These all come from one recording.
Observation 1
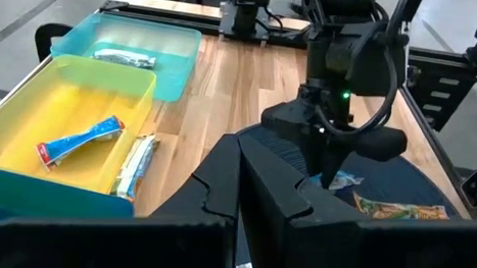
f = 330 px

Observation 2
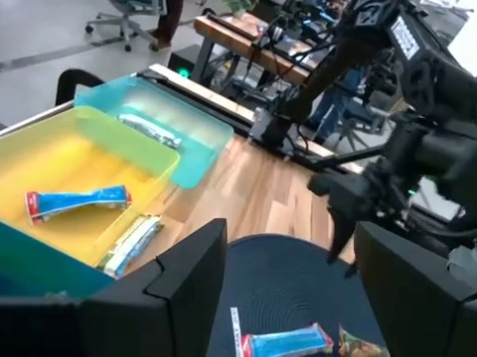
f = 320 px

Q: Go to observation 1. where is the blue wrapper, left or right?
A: Left.
